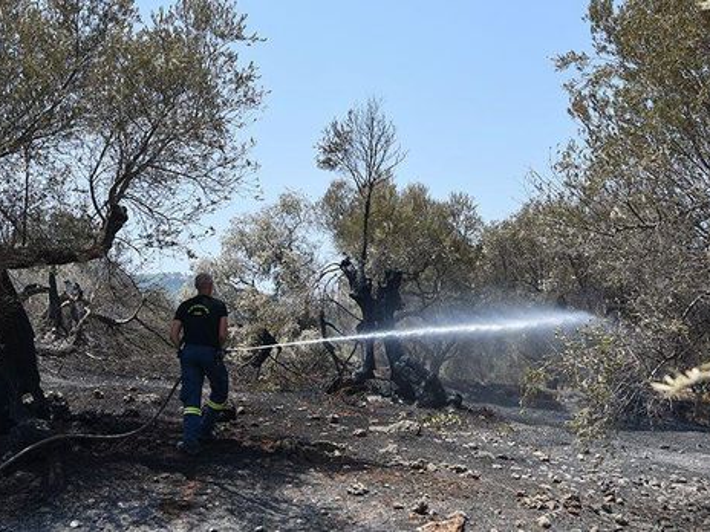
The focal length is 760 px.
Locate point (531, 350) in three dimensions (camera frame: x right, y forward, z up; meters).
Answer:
(8.84, 38.70, -4.26)

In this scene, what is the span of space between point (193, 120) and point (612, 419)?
6.94 metres

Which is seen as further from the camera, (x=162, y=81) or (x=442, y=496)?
(x=162, y=81)

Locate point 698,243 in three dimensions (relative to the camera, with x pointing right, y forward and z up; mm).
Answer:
(3772, 8575, 244)

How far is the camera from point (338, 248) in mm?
34097

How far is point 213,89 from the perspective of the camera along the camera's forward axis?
37.3ft

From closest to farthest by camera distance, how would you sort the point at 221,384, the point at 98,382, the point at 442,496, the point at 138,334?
1. the point at 442,496
2. the point at 221,384
3. the point at 138,334
4. the point at 98,382

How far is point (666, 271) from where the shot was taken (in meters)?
8.77

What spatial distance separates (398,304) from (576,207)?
10714 mm

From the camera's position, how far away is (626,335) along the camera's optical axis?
9055 mm

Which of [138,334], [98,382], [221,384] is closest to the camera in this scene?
[221,384]

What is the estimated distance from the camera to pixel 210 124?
447 inches

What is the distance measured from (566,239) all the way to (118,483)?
648cm

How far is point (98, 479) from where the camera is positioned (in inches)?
321

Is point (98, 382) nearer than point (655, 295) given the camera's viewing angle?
No

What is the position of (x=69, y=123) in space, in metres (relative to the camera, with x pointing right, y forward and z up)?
(-3.33, 8.75, 1.67)

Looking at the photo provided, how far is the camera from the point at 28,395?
439 inches

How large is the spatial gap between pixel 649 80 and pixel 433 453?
19.1 feet

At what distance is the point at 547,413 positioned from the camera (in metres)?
24.6

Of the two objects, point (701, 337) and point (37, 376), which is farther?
point (37, 376)

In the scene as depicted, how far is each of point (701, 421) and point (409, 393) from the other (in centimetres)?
1053

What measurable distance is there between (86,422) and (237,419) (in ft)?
9.01

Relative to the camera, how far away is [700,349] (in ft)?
28.3
